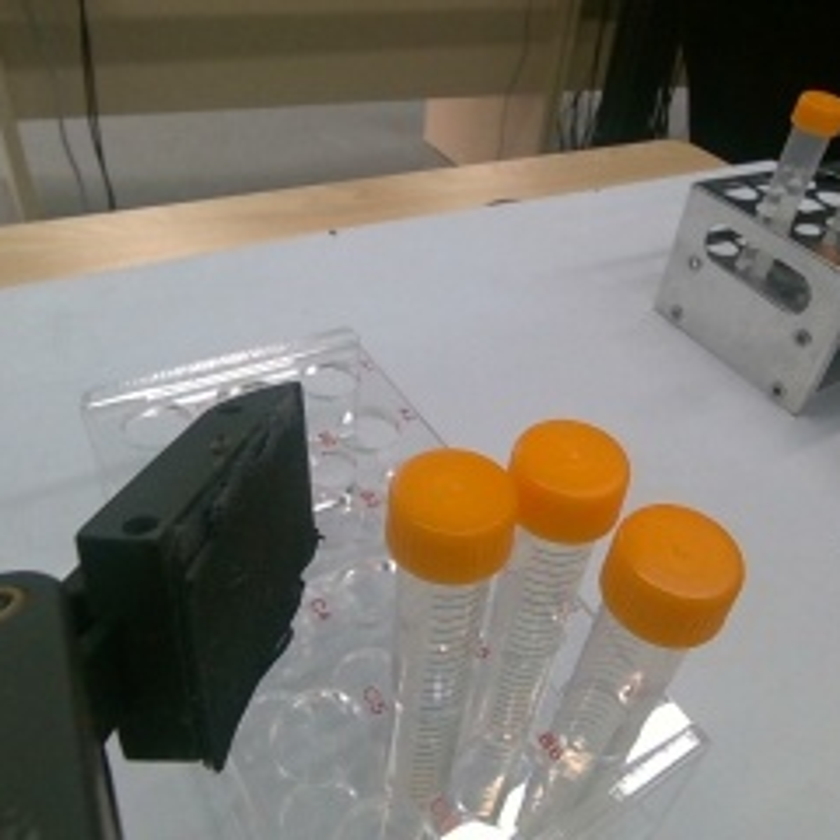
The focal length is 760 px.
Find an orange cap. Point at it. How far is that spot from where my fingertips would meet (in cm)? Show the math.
Where the fingertips would meet: at (574, 433), depth ≈ 11.2 cm
Orange cap: at (673, 565), depth ≈ 11.5 cm
Forward = object depth - fingertip depth = 11.5 - 11.2 = 0.3 cm
Right of the fingertips ≈ 1.5 cm
Down from the fingertips ≈ 2.0 cm
Total distance = √(forward² + right² + down²) = √(0.3² + 1.5² + 2.0²) = 2.5 cm
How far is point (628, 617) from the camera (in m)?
0.116
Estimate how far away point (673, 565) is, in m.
0.115
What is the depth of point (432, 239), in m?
0.440
